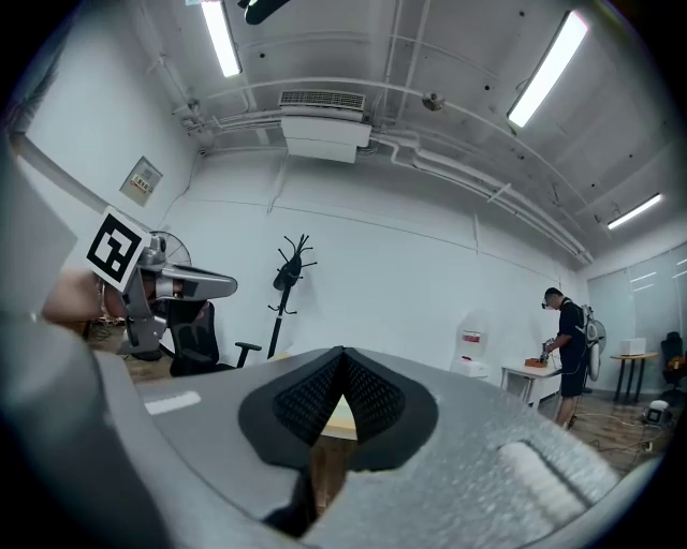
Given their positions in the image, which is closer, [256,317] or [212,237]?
[256,317]

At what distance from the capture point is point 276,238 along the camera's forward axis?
63.79 inches

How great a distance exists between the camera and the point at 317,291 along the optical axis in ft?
4.900

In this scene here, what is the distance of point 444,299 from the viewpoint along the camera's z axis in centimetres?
148.7

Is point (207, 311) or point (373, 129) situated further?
point (373, 129)

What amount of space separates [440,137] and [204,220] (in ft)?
9.867

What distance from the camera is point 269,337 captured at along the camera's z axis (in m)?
1.369

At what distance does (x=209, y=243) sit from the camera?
158.4cm

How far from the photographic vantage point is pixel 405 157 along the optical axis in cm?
153.1

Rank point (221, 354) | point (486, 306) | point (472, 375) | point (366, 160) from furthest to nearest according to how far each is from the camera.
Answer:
point (366, 160)
point (486, 306)
point (221, 354)
point (472, 375)

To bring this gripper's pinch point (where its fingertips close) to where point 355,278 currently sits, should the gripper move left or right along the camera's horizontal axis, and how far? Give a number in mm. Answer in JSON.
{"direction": "right", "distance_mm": 123}

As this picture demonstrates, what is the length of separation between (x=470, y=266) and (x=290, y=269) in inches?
75.07

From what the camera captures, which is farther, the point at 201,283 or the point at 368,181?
the point at 368,181

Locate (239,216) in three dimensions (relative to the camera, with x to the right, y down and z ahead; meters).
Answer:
(-1.228, -0.630, 1.686)

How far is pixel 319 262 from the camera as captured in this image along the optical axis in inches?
61.73

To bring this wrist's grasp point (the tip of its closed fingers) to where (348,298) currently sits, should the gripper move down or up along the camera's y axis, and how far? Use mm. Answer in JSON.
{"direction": "down", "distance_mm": 219}

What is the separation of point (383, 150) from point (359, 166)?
0.407 meters

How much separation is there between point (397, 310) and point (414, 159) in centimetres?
154.3

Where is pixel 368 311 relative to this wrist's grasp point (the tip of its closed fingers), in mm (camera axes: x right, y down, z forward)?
(237, 336, 1346)

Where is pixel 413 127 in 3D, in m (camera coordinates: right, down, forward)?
(0.769, -1.562, 1.361)

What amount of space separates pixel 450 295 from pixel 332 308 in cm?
121.4

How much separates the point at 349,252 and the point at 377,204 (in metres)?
0.692

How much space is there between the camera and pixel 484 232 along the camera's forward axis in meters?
1.715

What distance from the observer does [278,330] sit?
1.235 m

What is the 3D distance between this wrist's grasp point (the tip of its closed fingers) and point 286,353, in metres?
1.138

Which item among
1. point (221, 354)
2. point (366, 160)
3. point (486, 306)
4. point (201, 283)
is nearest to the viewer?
point (201, 283)

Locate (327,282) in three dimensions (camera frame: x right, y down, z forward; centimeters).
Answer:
(-14.8, 12.6, 151.7)
